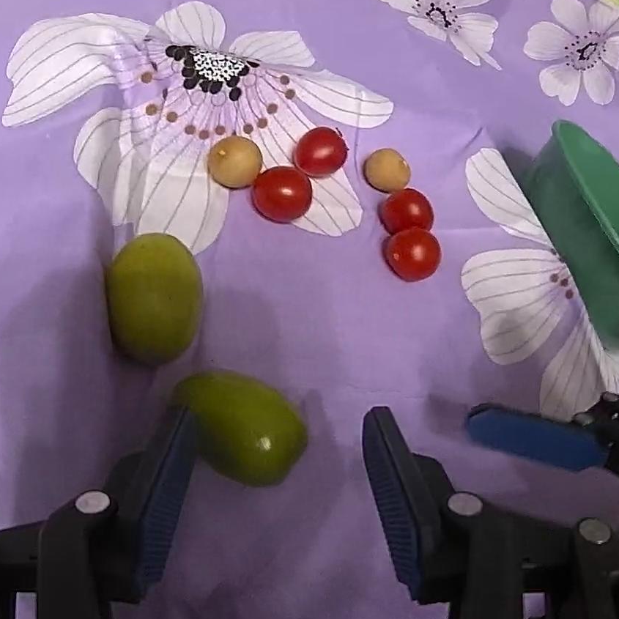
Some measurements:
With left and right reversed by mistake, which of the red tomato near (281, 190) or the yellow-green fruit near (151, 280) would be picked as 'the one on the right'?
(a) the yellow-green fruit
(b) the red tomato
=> a
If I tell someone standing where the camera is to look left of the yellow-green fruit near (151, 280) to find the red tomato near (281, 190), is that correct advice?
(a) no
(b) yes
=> a
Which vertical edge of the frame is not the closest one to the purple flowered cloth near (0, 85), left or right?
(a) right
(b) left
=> a
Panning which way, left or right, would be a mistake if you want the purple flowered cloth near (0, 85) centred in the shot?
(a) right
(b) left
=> a
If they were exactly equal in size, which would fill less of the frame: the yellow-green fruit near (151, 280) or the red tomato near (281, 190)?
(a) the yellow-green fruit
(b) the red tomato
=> b
